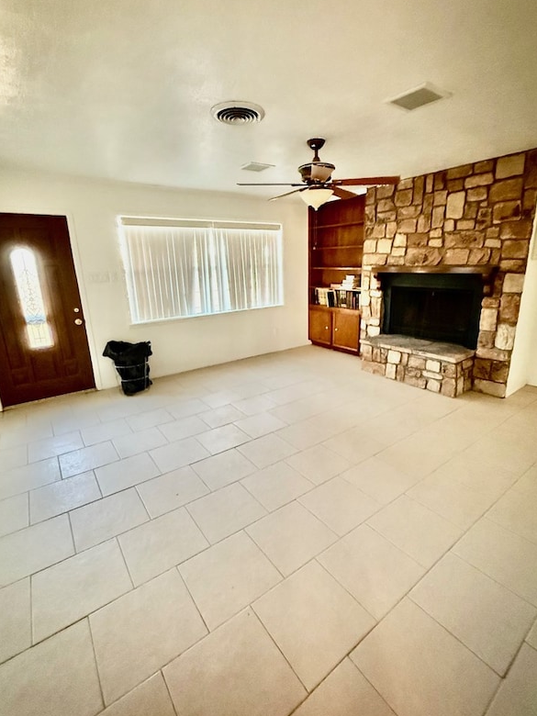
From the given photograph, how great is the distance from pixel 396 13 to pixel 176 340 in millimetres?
4070

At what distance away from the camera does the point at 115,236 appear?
4.07 meters

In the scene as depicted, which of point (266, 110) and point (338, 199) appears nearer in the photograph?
point (266, 110)

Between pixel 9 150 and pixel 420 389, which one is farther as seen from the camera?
pixel 420 389

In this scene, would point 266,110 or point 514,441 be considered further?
point 514,441

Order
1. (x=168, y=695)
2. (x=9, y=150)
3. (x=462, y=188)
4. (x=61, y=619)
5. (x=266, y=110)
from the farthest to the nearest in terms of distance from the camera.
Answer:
(x=462, y=188) > (x=9, y=150) > (x=266, y=110) > (x=61, y=619) > (x=168, y=695)

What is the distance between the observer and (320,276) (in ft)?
19.8

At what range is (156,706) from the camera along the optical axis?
1262mm

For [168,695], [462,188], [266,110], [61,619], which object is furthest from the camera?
[462,188]

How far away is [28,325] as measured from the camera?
3.76m

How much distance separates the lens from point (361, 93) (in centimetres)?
190

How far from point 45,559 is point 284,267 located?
187 inches

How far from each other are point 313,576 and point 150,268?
3.92 metres

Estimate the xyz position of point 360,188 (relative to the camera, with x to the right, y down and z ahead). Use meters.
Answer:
(1.28, -2.36, 4.54)

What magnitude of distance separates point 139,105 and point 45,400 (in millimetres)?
3393

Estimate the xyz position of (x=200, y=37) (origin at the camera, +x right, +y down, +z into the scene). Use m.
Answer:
(-0.30, -1.41, 1.43)

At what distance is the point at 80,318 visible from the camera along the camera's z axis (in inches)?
159

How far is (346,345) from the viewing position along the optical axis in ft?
18.0

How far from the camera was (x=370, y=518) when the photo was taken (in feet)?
6.81

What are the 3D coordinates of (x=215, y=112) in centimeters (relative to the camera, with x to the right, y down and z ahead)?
(-34, -160, 213)

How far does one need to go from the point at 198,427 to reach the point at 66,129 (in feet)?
8.49

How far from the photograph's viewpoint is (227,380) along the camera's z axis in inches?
178

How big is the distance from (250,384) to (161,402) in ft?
3.67
